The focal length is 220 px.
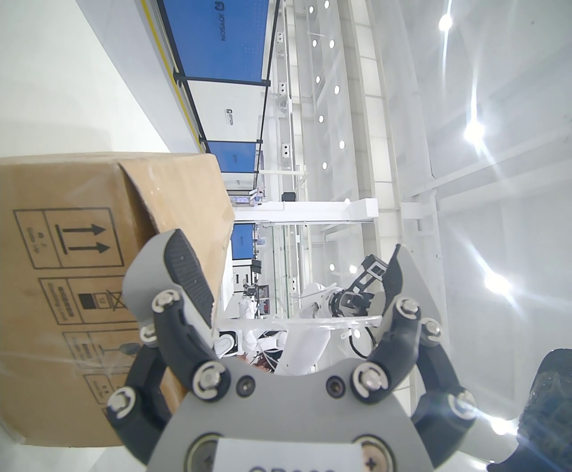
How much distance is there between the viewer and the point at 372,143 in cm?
479.1

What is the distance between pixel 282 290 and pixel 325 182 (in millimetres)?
3635

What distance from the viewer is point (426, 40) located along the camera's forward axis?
3833mm

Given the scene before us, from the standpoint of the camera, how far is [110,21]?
118.7 cm

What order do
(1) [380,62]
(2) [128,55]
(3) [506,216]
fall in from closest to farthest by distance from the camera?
(2) [128,55], (3) [506,216], (1) [380,62]

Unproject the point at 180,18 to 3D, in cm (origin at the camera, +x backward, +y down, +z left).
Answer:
(-181.8, -200.8, 103.6)

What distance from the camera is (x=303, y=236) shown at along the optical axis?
23.605 feet

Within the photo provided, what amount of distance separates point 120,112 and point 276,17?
243.1 cm

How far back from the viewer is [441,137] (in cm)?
385.2

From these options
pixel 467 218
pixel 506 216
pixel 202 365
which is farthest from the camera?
pixel 467 218

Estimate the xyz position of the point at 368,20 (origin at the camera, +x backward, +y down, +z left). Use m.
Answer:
(-4.888, -5.295, -1.860)

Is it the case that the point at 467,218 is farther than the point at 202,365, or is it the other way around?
the point at 467,218

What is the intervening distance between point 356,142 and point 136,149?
568.1 cm

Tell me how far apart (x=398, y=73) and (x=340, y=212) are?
335.1cm

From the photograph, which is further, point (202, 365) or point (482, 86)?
point (482, 86)

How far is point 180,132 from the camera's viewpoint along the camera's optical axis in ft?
9.07

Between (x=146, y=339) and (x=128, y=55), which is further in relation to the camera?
(x=128, y=55)

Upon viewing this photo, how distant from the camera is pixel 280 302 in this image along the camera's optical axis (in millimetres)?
6804

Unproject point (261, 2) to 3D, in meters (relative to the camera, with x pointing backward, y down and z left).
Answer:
(-1.732, -2.039, 0.273)

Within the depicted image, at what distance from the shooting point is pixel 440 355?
0.242 feet

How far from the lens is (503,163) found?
291.5 cm

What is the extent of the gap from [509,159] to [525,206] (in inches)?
28.71

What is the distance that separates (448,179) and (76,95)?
4.80 metres
